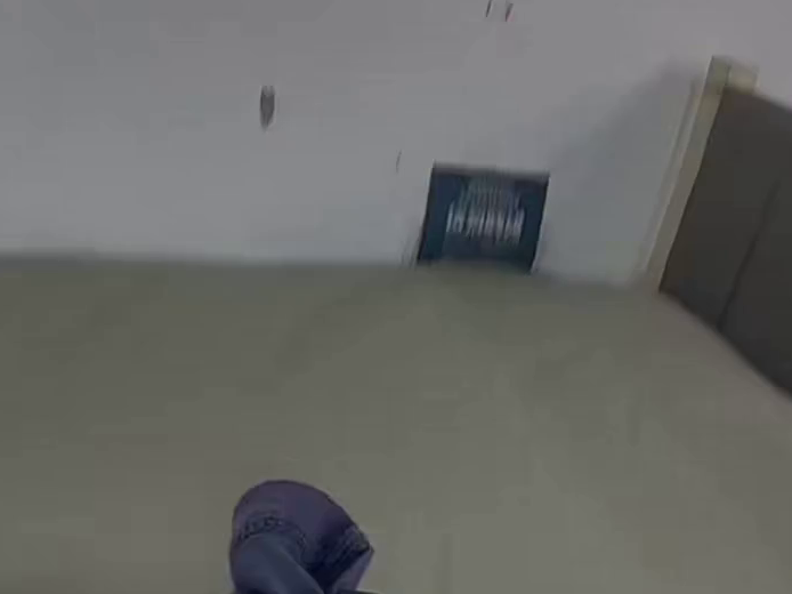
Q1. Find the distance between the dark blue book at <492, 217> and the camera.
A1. About 85.7cm.

